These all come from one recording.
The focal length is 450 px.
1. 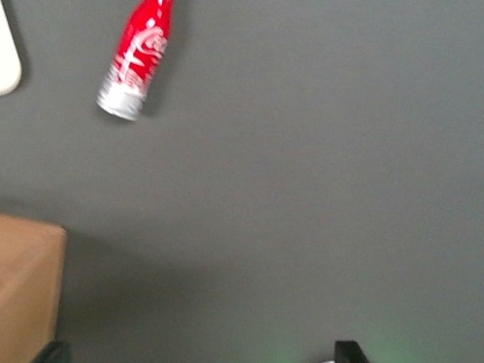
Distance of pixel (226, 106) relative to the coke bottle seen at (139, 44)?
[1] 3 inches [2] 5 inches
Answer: [2]
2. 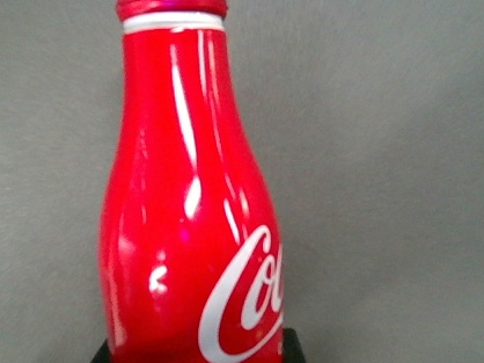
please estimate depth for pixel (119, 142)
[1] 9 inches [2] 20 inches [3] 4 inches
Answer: [3]
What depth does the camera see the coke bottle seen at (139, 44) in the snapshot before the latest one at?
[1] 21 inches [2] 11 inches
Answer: [1]
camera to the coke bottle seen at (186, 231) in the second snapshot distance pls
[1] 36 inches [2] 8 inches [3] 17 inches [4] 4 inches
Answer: [4]
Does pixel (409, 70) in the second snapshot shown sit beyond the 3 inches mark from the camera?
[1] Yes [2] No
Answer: [1]
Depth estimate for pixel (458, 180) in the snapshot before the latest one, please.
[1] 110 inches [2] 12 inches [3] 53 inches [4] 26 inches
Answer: [4]
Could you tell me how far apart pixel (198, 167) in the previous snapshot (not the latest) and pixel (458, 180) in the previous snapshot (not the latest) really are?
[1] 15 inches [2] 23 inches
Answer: [1]
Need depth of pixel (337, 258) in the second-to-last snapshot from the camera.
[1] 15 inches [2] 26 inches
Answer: [2]
